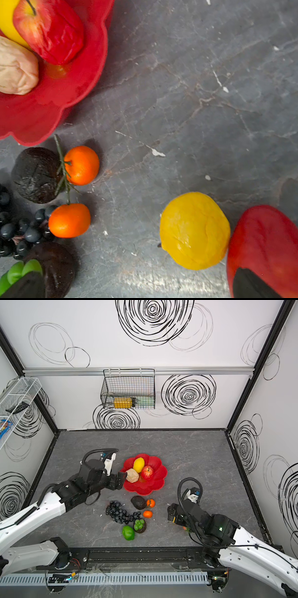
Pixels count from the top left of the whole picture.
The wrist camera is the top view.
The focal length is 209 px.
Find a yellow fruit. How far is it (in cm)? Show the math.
Position in the image: (195, 231)
Endpoints: (170, 255), (219, 208)
Apparent size = √((219 - 170)² + (255 - 208)²) = 68 px
Physical size ≈ 5.1 cm
Depth = focal length × physical size / apparent size = 209 × 5.1 / 68 = 15.7 cm
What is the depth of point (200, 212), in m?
0.154
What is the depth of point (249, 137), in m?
0.180
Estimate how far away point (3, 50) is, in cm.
25.8
